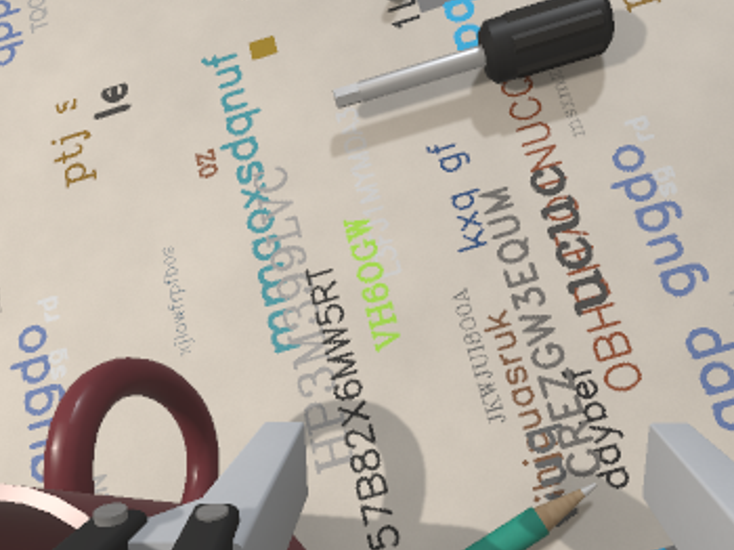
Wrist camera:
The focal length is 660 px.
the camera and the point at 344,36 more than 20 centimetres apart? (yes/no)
Yes.

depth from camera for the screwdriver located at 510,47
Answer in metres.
0.252 metres.

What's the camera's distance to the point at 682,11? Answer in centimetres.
26.7 centimetres.

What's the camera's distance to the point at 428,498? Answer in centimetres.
21.6 centimetres.

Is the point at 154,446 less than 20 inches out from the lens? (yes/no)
Yes.

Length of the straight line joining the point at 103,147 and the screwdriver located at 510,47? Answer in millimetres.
171 millimetres.

